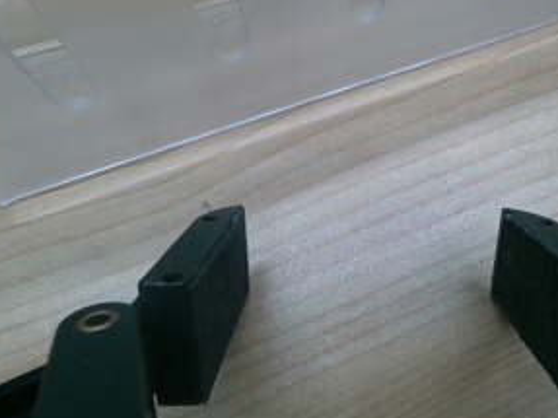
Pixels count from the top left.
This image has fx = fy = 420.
Quick one: how much further out is point (259, 245) than point (234, 306)? In centimeters, please. Return JSON.
Answer:
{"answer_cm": 5.7}
Quick one: how much further out is point (277, 35) than point (543, 253)? In centimeters, please. Return JSON.
Answer:
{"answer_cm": 6.2}
Need to know if point (72, 249) is further from the camera than point (201, 319). Return JSON.
Answer:
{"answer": true}
How far is point (228, 245) from where the picture was taken? In centimeters, please. Return JSON.
Answer:
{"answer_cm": 9.3}
what is distance between point (234, 306) and point (228, 245)
In centimeters, please. Return JSON.
Answer:
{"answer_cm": 1.6}
I'm wondering how far point (201, 319) is from point (259, 245). In centimeters, please. Return JSON.
Answer:
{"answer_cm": 7.9}
